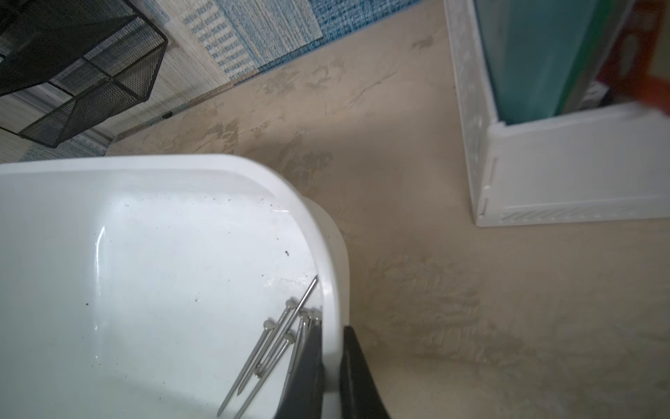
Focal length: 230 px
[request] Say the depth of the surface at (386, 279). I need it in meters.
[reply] 0.175
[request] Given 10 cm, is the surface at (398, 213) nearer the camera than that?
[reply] No
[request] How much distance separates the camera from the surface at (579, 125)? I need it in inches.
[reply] 3.2
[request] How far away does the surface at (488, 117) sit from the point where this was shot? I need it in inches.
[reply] 3.7
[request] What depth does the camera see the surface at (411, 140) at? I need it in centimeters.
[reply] 21.2
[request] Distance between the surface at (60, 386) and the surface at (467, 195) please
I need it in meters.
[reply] 0.304
